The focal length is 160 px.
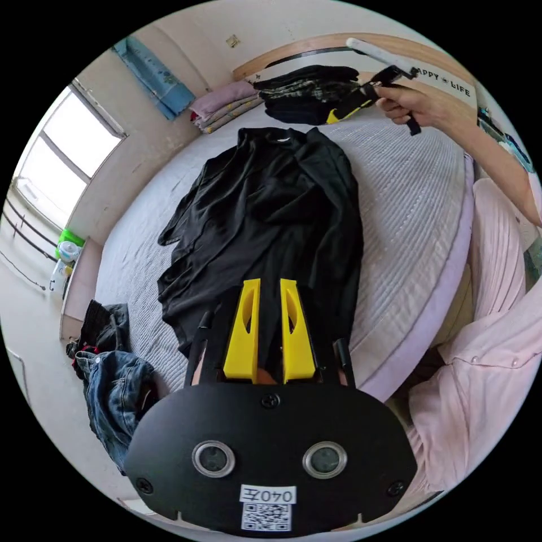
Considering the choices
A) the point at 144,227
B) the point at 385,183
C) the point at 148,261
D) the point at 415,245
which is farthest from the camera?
the point at 144,227

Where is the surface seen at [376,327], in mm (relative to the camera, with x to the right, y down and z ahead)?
(156, 78, 204)

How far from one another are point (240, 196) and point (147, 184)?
6.618ft

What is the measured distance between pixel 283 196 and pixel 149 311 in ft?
1.71

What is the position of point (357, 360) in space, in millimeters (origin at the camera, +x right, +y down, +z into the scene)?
(122, 125, 196)

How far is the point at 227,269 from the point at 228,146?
87.8 centimetres

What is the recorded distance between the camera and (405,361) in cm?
17.2

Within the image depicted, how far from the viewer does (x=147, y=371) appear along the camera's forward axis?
0.28m

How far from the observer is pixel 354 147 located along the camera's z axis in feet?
1.21

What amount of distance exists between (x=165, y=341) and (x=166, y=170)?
175.8 centimetres

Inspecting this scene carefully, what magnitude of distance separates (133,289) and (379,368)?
32.93 inches

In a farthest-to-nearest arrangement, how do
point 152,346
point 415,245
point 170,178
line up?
point 170,178
point 152,346
point 415,245

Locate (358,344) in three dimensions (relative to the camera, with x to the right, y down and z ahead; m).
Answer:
(0.126, 0.102, 0.205)

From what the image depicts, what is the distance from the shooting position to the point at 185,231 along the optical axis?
484 millimetres

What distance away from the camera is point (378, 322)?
20.6 cm

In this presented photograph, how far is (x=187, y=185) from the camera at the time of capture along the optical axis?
705 millimetres

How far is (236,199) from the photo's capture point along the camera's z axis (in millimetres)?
421

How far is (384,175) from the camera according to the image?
0.956 ft

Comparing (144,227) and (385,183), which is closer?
(385,183)

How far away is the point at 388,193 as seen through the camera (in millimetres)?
273

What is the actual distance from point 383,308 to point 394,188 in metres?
0.28

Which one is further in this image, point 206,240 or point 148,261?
point 148,261

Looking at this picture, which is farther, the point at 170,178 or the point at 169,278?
the point at 170,178
